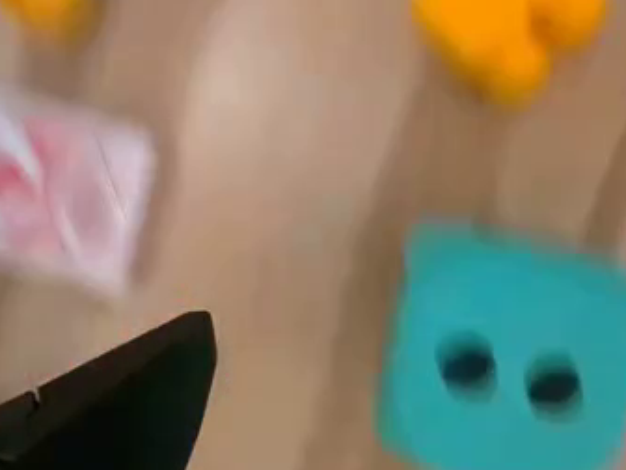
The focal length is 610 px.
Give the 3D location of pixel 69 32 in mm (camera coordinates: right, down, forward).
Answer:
(-104, -87, 273)

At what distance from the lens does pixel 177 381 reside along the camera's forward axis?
0.09 m

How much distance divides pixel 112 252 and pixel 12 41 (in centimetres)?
10.3

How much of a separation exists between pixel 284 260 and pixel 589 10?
16.0 centimetres

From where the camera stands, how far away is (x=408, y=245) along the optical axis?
261 millimetres

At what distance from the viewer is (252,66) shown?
26.5 cm

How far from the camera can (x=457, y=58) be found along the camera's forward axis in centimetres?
22.8

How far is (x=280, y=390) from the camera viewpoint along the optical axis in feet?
0.90

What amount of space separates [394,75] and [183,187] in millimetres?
104

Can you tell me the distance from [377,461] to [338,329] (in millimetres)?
63

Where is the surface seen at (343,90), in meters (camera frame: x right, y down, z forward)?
(0.014, -0.062, 0.260)

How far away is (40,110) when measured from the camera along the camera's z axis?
0.905 feet

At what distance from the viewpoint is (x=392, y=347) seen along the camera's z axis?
0.872ft

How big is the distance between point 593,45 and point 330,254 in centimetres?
14.4

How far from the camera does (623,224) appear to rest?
0.25m

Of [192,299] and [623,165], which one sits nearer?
[623,165]

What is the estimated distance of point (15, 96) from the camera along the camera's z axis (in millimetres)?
281

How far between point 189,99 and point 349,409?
6.05 inches

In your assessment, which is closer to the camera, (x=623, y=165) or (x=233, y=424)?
(x=623, y=165)

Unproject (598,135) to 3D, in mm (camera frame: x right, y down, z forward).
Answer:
(122, -43, 246)
